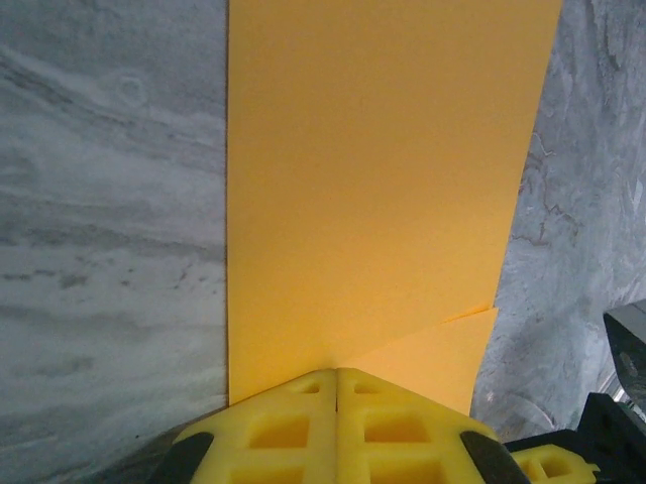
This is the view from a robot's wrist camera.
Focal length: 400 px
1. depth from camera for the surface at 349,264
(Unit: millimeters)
87 millimeters
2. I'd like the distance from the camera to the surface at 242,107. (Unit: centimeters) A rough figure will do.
6 centimeters
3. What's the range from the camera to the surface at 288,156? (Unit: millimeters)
70 millimeters
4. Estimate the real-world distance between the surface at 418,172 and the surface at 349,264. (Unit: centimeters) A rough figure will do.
3 centimeters
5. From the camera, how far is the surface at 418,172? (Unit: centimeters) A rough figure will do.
10 centimeters
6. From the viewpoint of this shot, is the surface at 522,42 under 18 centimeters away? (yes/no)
yes
